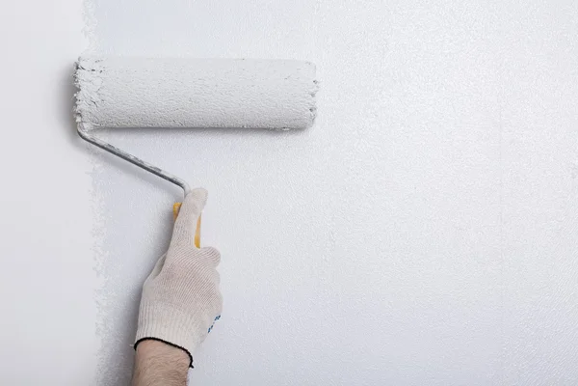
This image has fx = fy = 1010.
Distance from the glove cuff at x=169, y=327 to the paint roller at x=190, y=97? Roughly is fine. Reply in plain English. I'd say 240 millimetres.
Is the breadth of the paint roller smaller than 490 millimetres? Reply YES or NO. YES
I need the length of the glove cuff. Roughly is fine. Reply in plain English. Estimated 70 millimetres.
